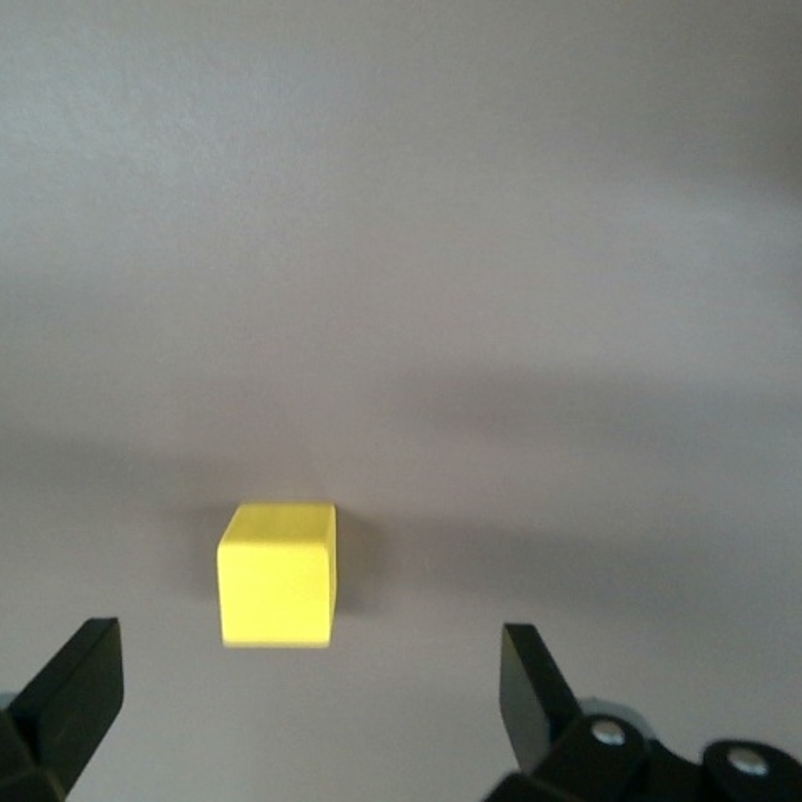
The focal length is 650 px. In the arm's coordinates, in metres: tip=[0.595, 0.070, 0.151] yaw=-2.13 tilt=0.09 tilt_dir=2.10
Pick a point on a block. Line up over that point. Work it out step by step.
Block: at (276, 575)
Spot straight below the gripper: (348, 460)
Error right in the image ≈ -0.030 m
Error up in the image ≈ -0.039 m
Image right, in the arm's axes = (cos(yaw), sin(yaw)) = (cos(-2.13), sin(-2.13)) = (-0.531, -0.848)
Image up, in the arm's axes = (-sin(yaw), cos(yaw)) = (0.848, -0.531)
Move = error right × image right + error up × image up = -0.030 × (-0.531, -0.848) + (-0.039) × (0.848, -0.531) = (-0.017, 0.046) m
Target = tip + move = (0.595, 0.070) + (-0.017, 0.046) = (0.578, 0.116) m
Distance to move = √((-0.017)² + 0.046²) = 0.049 m
Already lined up (within 0.02 m)? 0.049 ≥ 0.02, so no
